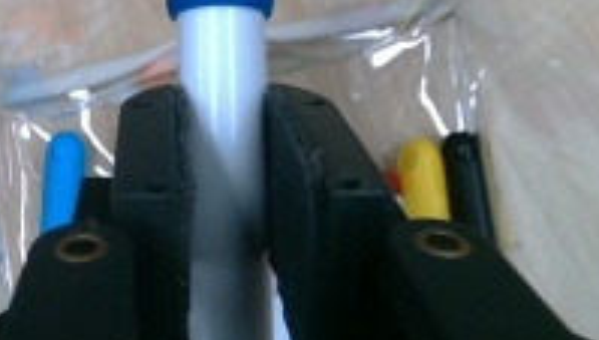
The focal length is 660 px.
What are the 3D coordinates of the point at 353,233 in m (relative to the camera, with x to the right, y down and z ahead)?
(0.006, 0.007, 0.080)

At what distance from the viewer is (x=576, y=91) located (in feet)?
0.948

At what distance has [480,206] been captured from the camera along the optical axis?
0.264 metres

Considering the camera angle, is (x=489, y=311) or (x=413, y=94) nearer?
(x=489, y=311)

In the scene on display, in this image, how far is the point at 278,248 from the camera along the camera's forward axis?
0.316 ft

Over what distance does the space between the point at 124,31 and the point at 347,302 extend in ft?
0.699

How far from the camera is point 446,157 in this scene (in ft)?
0.876

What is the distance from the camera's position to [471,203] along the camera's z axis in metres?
0.263

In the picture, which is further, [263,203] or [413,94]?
[413,94]

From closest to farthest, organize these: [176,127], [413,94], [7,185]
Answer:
[176,127], [7,185], [413,94]

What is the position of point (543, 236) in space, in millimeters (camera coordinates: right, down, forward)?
(93, 24, 284)

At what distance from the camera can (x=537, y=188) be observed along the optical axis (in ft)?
0.933

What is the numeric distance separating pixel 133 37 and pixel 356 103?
97 mm

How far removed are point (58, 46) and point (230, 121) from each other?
0.183 metres

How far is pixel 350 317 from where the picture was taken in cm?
8.3

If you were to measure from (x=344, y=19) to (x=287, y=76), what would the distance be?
34 millimetres

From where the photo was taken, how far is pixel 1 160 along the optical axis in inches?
10.08

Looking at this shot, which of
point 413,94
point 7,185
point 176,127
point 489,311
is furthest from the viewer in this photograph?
point 413,94

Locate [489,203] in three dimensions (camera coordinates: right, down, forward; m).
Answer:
(0.069, 0.011, 0.266)

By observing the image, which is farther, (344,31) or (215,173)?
(344,31)

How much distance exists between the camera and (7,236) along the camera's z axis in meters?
0.255

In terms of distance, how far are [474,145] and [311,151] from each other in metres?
0.190
